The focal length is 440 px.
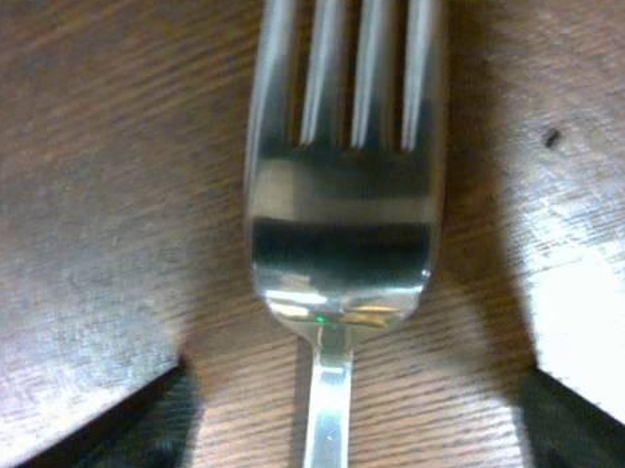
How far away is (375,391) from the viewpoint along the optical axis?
0.311 feet

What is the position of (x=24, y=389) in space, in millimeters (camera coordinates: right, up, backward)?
(-65, -35, -105)

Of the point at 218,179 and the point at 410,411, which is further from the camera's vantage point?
the point at 410,411

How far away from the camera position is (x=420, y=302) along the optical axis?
0.271ft

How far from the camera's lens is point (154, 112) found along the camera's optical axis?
0.233 ft

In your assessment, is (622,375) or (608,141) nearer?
(608,141)

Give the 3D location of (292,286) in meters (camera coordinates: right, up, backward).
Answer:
(-0.003, -0.008, -0.066)

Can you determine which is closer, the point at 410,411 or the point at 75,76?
the point at 75,76

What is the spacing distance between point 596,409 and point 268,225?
6.1 centimetres

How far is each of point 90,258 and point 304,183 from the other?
0.048 metres

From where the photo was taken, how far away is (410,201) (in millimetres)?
61

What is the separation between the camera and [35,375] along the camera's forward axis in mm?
102

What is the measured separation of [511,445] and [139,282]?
91 millimetres

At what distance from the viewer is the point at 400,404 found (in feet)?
0.315

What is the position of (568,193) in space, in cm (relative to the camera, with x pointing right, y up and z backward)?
(4.3, 0.7, -6.9)

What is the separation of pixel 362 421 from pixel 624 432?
0.178 ft

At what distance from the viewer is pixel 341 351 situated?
3.09 inches

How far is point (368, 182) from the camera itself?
2.40 inches

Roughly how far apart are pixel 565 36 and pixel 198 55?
5.4 cm

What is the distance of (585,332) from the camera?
0.269ft

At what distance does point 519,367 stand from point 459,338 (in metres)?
0.015
